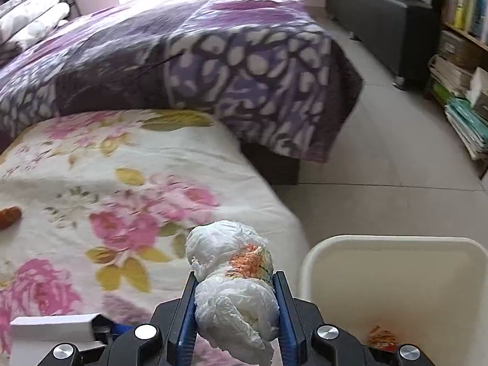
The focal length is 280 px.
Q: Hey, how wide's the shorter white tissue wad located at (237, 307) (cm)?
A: About 2.8 centimetres
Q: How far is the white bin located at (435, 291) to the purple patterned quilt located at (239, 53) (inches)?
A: About 17.6 inches
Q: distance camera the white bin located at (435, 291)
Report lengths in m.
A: About 0.266 metres
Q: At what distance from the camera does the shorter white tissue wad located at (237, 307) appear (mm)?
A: About 90 millimetres
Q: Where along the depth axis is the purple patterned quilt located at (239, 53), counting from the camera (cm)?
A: About 39.2 centimetres
